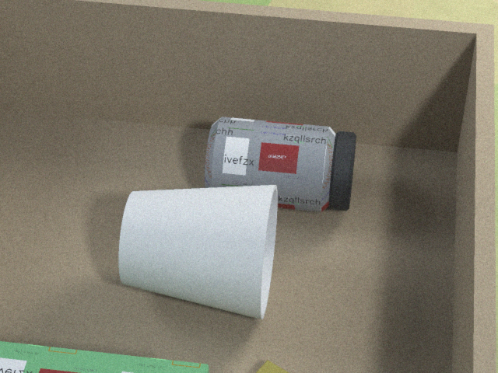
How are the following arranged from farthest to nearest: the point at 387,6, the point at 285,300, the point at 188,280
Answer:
the point at 387,6 → the point at 285,300 → the point at 188,280

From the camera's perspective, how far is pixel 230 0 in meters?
1.119

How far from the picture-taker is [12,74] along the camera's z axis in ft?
3.210

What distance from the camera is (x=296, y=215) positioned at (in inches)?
36.31

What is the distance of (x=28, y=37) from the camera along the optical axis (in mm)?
949

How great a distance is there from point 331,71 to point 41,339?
11.54 inches

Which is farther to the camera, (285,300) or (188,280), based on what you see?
(285,300)

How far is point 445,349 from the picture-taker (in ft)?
2.733

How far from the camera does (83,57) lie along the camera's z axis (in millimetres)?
956

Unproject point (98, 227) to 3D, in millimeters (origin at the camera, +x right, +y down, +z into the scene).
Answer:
(-111, 30, 914)

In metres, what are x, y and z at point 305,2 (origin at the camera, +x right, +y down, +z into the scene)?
(0.051, -0.166, 1.117)

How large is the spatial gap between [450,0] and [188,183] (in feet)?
1.087

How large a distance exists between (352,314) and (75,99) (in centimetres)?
29.4

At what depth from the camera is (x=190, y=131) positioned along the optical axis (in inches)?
38.92

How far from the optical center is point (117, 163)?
3.157 feet

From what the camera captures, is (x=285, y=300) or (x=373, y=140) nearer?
(x=285, y=300)

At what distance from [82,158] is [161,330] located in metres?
0.185
